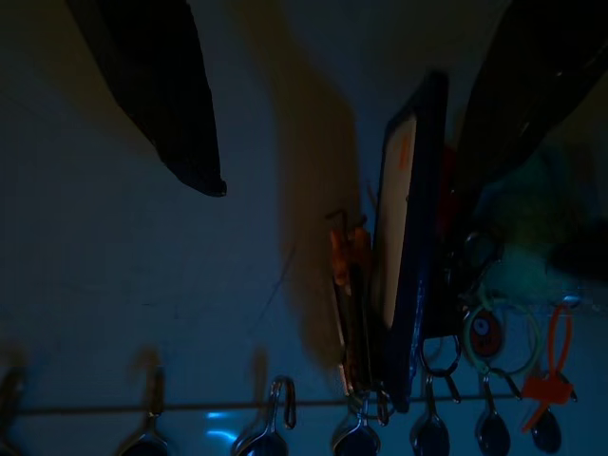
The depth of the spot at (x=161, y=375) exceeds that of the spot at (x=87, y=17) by three inches.
